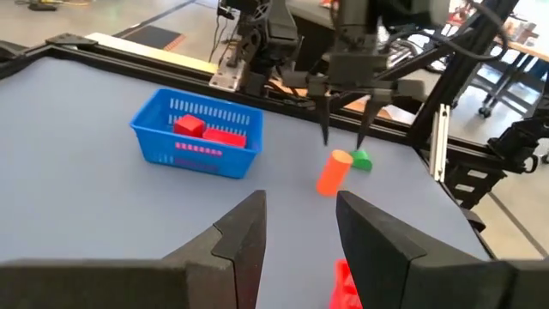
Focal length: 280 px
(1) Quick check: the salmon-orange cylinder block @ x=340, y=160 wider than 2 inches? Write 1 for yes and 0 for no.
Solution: 0
